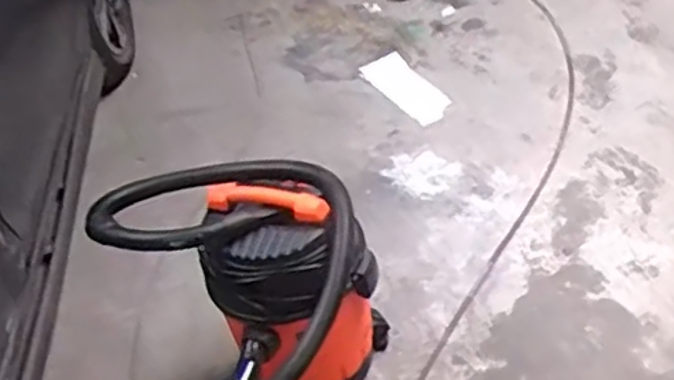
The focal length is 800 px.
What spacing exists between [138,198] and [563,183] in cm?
120.1

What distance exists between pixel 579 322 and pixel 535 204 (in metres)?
0.414

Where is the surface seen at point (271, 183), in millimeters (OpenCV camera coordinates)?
(-120, -11, 1496)

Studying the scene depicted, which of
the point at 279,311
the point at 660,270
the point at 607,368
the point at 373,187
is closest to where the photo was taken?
the point at 279,311

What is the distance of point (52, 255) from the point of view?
1.845 metres

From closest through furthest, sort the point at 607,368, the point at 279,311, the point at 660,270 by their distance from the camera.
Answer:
1. the point at 279,311
2. the point at 607,368
3. the point at 660,270

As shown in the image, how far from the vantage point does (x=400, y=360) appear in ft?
5.899

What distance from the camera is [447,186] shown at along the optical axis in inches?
89.48

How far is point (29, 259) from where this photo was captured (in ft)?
5.466

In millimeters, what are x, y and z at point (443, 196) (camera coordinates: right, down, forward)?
(303, 17, 2253)

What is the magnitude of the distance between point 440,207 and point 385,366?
0.566 m

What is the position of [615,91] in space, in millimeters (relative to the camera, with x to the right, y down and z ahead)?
(889, -315, 2492)

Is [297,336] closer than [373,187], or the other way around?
[297,336]

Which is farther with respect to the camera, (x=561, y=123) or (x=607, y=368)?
(x=561, y=123)

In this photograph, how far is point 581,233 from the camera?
2031 millimetres

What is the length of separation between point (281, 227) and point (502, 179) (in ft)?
3.206

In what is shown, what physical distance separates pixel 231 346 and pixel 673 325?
1.087 meters

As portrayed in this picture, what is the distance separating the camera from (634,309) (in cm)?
180.6

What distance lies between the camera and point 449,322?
6.139 feet

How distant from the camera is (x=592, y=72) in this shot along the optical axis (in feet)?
8.525

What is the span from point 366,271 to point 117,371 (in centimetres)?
70.0

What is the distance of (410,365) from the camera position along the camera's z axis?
1.787m

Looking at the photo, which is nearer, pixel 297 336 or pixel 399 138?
pixel 297 336
